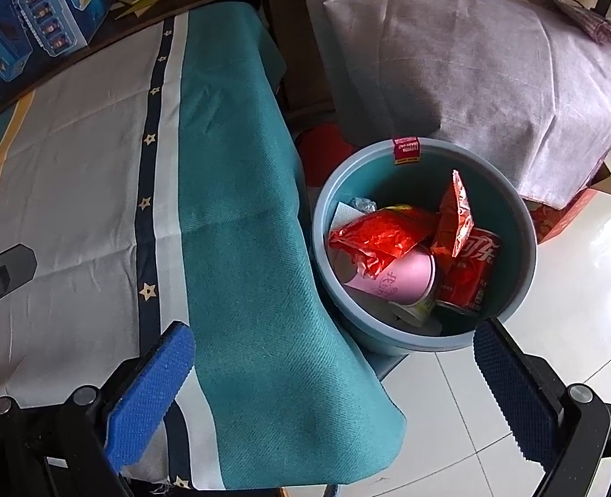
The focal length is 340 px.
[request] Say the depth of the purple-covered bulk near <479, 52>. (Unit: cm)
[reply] 35 cm or so.
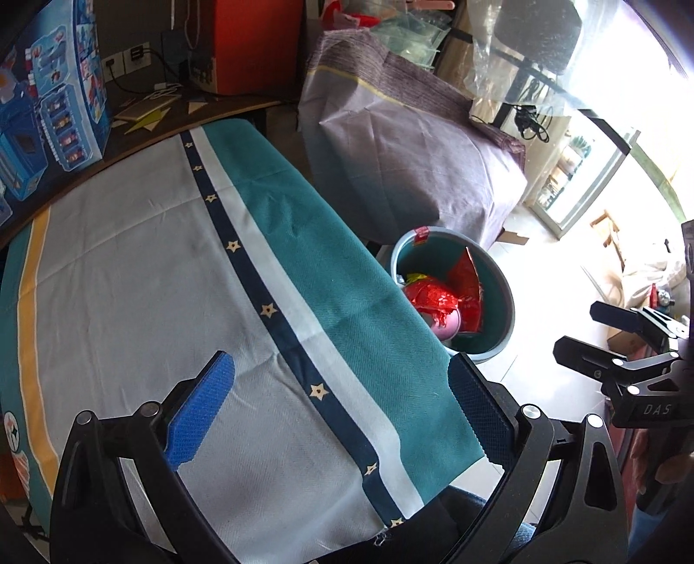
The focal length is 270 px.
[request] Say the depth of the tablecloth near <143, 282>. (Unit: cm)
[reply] 24 cm or so.
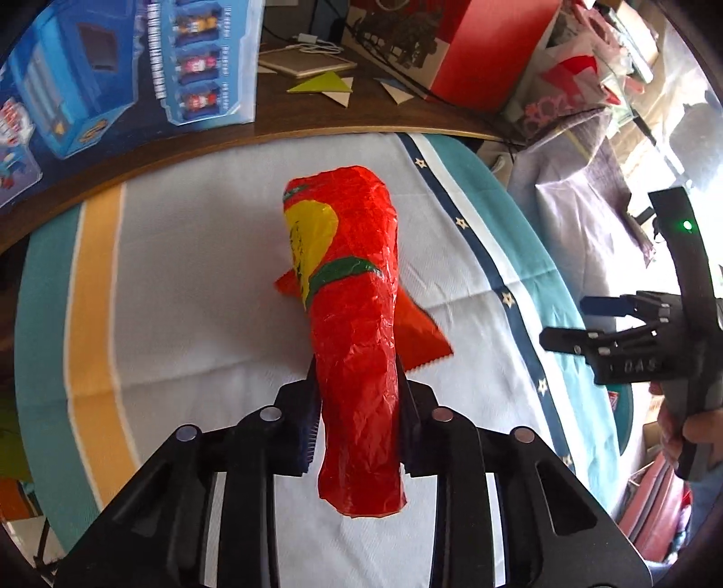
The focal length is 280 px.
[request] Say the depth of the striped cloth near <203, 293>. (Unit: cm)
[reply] 17 cm or so.
